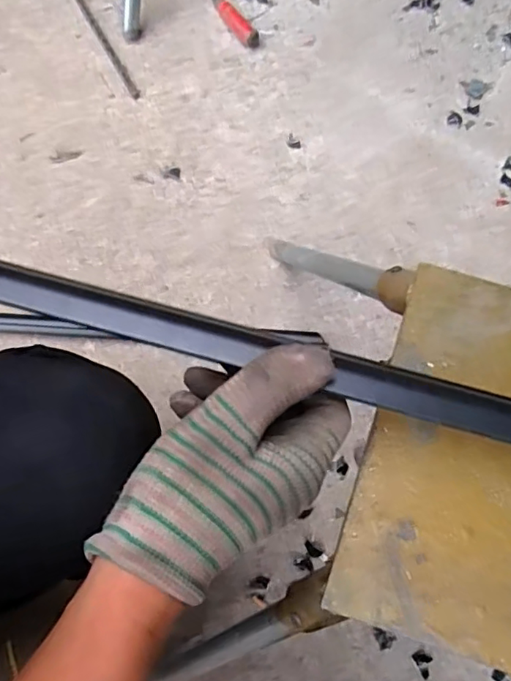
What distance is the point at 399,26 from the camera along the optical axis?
91.7cm

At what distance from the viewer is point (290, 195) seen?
0.832 meters

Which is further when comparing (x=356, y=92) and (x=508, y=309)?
(x=356, y=92)

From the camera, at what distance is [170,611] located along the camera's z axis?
0.236m

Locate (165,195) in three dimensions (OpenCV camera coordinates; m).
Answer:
(-0.128, -0.206, 0.843)

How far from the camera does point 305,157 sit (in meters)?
0.852

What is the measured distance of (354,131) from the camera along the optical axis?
865 mm

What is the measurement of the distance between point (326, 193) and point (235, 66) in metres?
0.253

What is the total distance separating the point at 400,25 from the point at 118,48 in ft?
1.450

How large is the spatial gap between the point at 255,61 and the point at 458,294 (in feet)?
2.250

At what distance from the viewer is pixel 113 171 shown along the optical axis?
862 mm

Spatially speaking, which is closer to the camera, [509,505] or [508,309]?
[509,505]

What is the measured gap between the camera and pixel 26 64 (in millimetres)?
926

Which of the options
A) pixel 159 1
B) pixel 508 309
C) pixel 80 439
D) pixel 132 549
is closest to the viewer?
pixel 132 549

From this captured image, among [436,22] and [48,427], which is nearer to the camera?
[48,427]

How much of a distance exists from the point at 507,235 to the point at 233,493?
2.315 ft

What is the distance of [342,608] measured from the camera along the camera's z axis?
30.2cm

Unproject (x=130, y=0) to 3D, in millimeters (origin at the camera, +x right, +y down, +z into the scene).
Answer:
(-186, -507, 898)

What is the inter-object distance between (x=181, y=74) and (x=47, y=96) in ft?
0.683

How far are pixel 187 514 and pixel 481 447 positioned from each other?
18.3cm

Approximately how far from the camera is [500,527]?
31.3 cm

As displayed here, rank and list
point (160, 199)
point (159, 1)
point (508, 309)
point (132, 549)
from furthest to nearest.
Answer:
point (159, 1) > point (160, 199) > point (508, 309) > point (132, 549)

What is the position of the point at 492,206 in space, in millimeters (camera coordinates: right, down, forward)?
(339, -188, 816)
